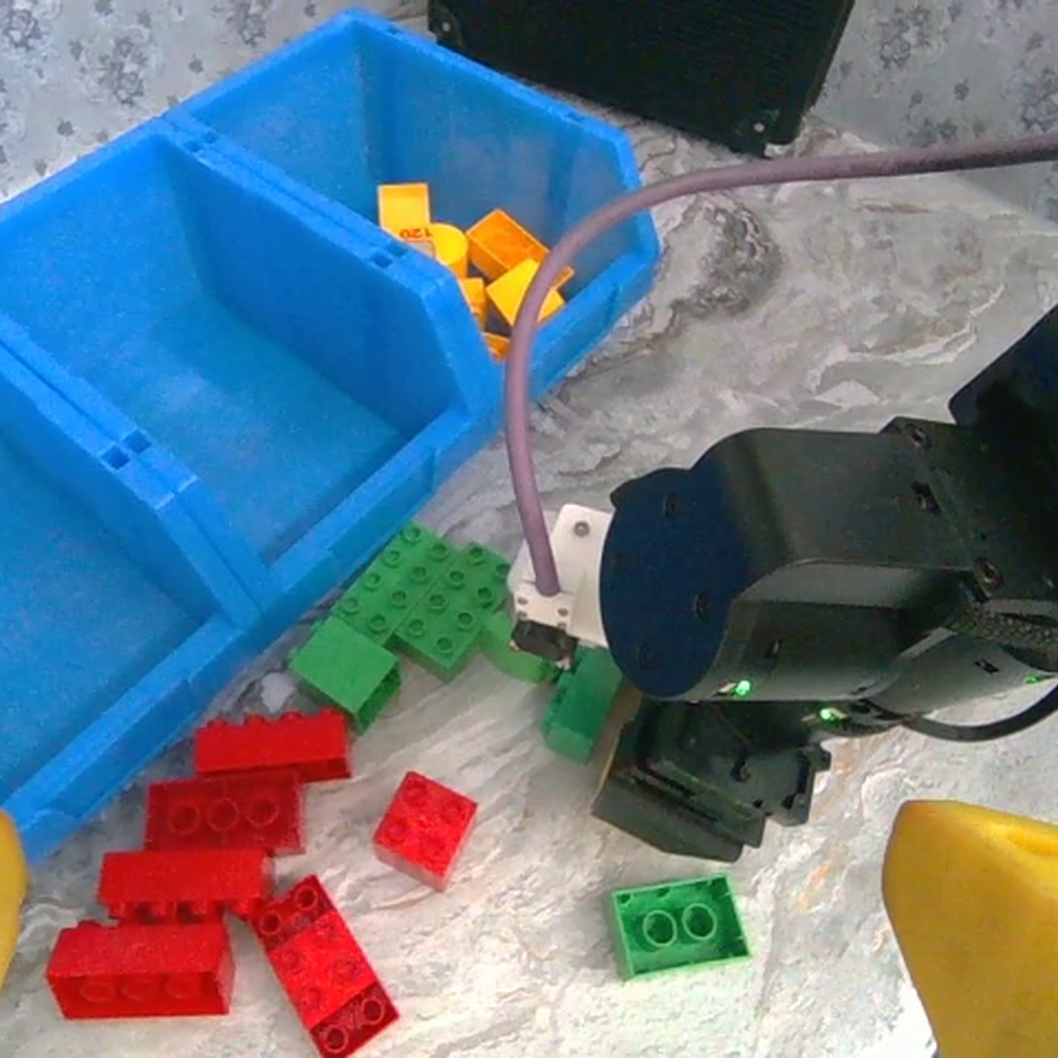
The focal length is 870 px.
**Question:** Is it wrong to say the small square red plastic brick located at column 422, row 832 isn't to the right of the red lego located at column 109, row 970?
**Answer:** yes

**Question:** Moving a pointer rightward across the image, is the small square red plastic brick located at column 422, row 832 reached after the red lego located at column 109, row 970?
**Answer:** yes

